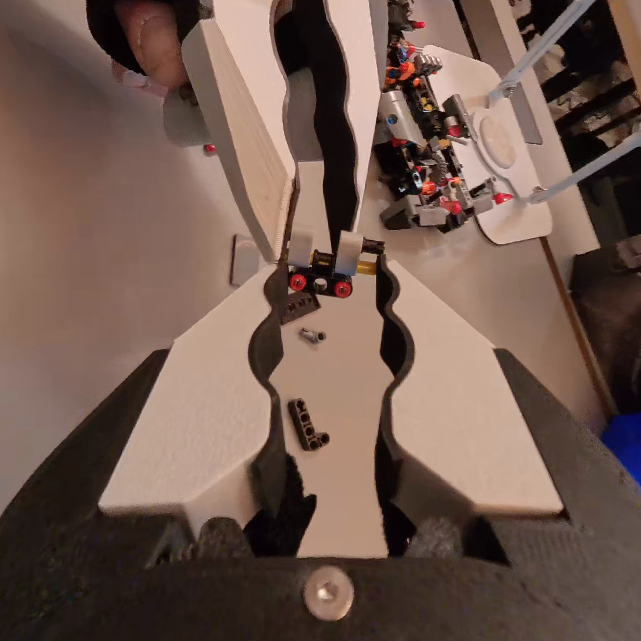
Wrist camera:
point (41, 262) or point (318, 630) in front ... point (318, 630)
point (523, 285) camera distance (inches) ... 17
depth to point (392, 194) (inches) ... 14
